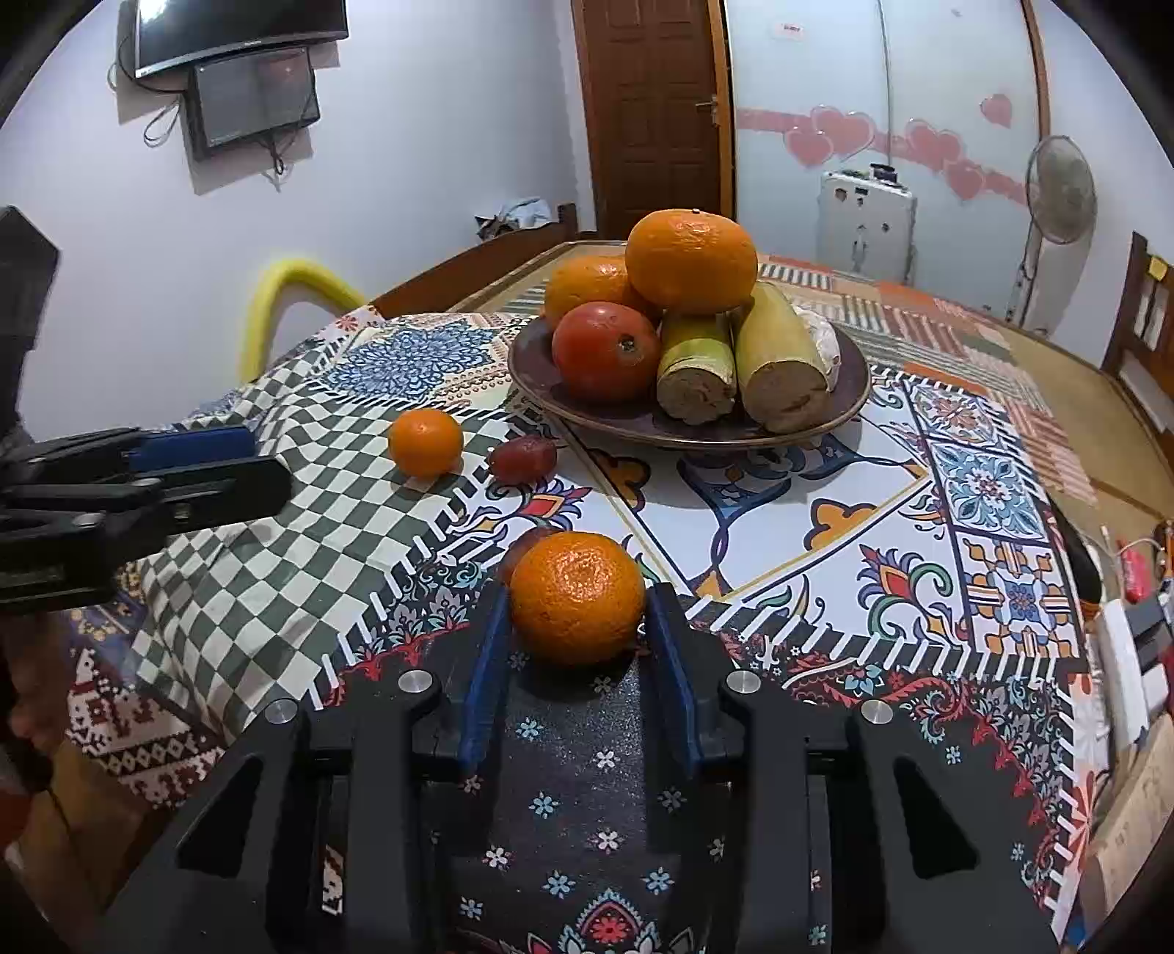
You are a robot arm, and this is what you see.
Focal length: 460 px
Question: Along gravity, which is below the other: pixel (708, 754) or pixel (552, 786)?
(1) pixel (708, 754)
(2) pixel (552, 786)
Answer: 2

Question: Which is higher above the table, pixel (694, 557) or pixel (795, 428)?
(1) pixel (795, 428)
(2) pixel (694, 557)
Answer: 1

